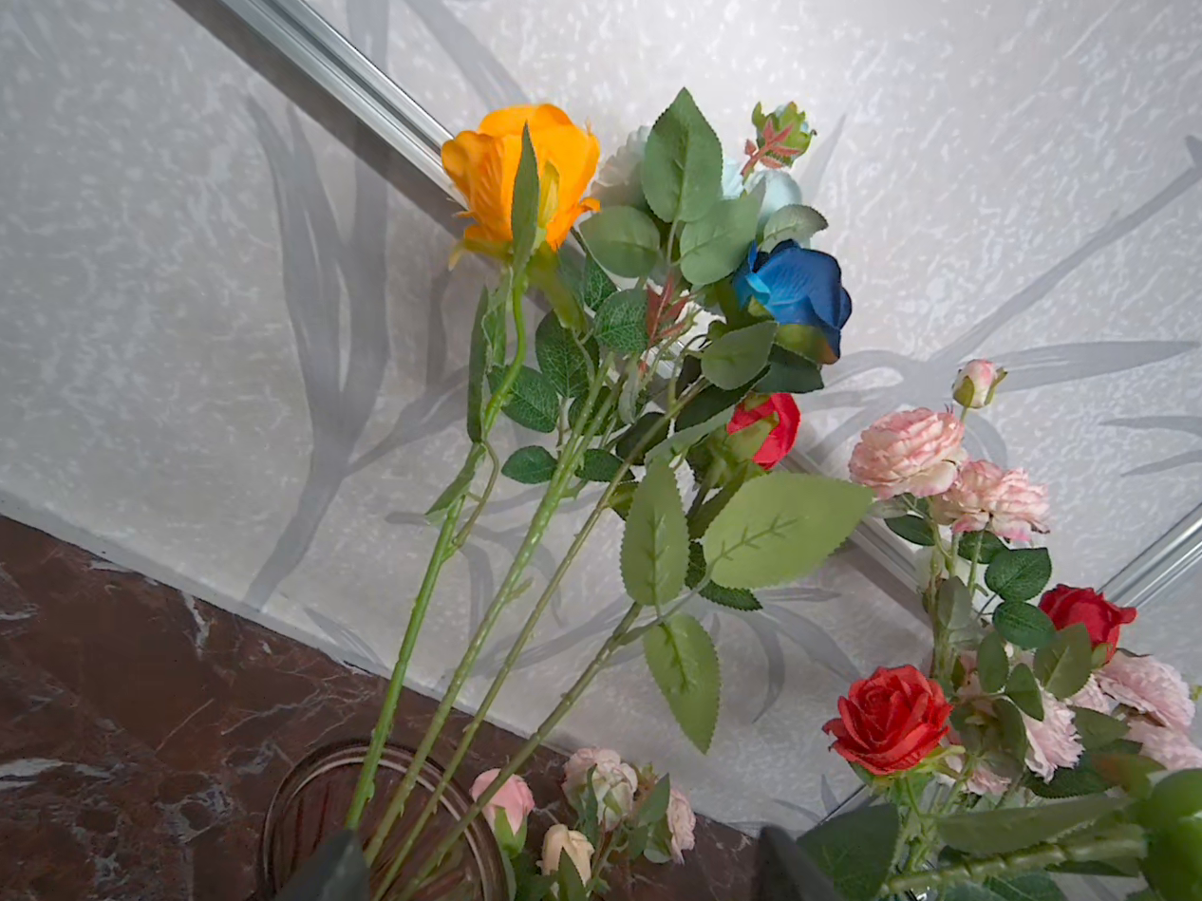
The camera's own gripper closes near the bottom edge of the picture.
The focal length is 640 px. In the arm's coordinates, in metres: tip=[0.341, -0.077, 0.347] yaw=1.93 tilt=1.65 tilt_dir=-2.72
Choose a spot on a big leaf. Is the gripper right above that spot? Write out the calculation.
Big leaf: at (791, 516)
Where the gripper would land: below the picture
Offset right in the picture ≈ 0.091 m
Offset up in the picture ≈ 0.173 m
Picture right, in the arm's axes = (cos(yaw), sin(yaw)) = (cos(1.93), sin(1.93)) = (-0.352, 0.936)
Picture up, in the arm's axes = (-sin(yaw), cos(yaw)) = (-0.936, -0.352)
Move = offset right × picture right + offset up × picture up = 0.091 × (-0.352, 0.936) + 0.173 × (-0.936, -0.352) = (-0.194, 0.024) m
New position = tip + move = (0.341, -0.077) + (-0.194, 0.024) = (0.147, -0.053) m
Distance to move = √((-0.194)² + 0.024²) = 0.195 m
Lined up (within 0.02 m)? 0.195 ≥ 0.02, so no
